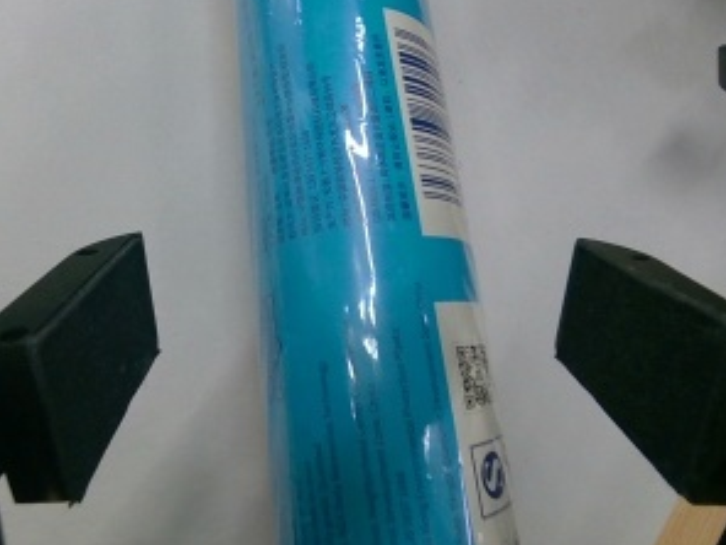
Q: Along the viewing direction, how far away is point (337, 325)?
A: 118 millimeters
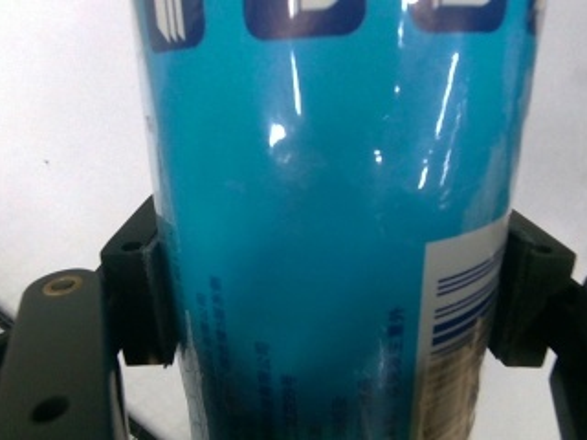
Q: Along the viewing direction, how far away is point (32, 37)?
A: 240 millimeters
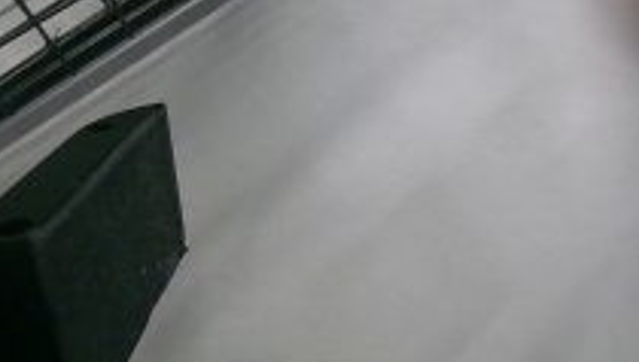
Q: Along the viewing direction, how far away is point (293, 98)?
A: 134 millimeters
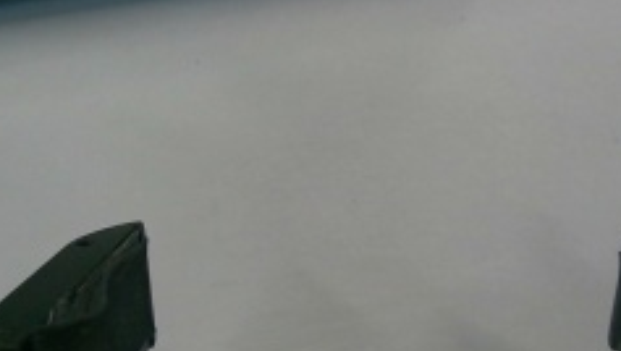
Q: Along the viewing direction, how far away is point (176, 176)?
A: 144 millimeters
